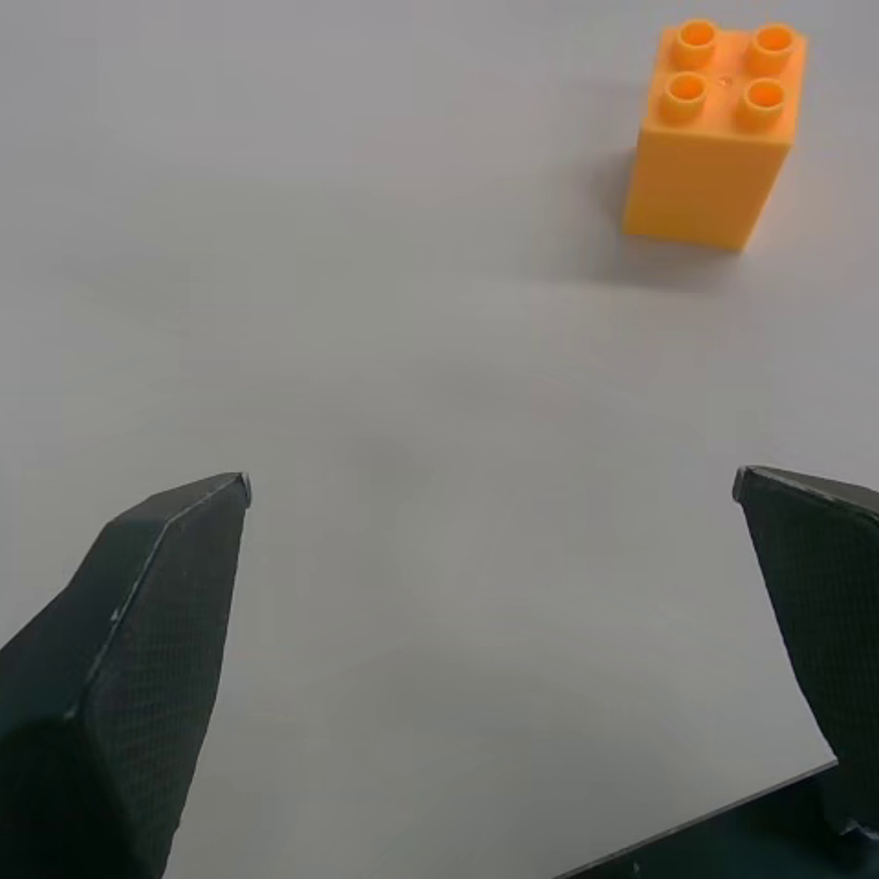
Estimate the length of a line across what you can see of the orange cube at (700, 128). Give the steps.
Physical size ≈ 3.0 cm
Edge pixels: (645, 117), (789, 146)
Apparent size = √((789 - 645)² + (146 - 117)²) = 147 px
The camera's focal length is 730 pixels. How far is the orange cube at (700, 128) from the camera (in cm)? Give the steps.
Distance = focal length × physical size / apparent size = 730 × 3.0 / 147 = 14.9 cm
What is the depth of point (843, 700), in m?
0.075
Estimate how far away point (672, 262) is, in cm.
17.6
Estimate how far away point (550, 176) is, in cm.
19.1
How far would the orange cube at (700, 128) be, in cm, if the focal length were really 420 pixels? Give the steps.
Distance = focal length × physical size / apparent size = 420 × 3.0 / 147 = 8.6 cm
